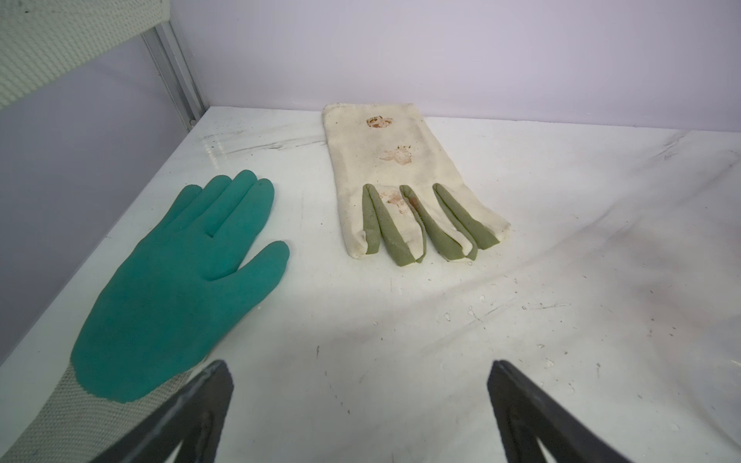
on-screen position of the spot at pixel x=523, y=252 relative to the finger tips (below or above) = above
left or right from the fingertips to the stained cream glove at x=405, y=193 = right
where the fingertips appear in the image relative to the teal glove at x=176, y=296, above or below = below
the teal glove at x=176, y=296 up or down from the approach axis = down
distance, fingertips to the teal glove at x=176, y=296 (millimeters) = 155
